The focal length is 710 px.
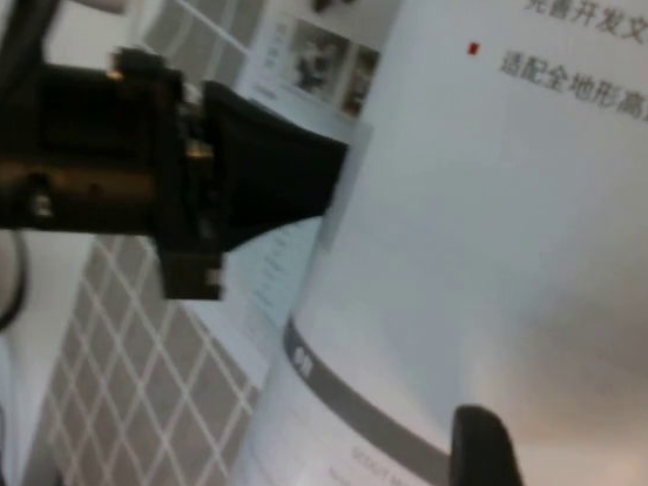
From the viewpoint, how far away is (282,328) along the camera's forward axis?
1.177 feet

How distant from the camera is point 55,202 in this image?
9.26 inches

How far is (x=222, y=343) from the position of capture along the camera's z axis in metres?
0.409

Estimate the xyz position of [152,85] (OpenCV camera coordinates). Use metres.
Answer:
(-0.059, -0.054, 0.247)

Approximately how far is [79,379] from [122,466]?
100 millimetres

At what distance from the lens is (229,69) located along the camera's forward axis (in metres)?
0.423

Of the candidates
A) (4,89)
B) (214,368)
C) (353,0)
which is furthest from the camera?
(214,368)

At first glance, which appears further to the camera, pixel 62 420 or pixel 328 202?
pixel 62 420

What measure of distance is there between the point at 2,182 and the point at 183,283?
0.065 meters

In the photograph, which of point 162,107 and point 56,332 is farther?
point 56,332

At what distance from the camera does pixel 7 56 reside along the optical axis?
0.742ft

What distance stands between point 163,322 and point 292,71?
19.5cm

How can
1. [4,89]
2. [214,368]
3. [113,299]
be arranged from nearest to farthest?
1. [4,89]
2. [214,368]
3. [113,299]

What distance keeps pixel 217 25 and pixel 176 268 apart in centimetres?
25.8

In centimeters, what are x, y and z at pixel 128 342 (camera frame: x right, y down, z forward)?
(-13.8, 7.0, 50.4)

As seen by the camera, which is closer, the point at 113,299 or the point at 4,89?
the point at 4,89

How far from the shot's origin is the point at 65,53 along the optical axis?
0.638 metres

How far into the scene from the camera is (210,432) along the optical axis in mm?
412

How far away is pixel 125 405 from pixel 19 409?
22.4 cm

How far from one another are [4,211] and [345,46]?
0.165 m

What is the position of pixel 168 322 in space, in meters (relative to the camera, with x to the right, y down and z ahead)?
(-0.101, 0.052, 0.463)

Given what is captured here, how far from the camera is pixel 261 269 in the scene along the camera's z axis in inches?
14.91

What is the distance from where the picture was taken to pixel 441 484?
144mm
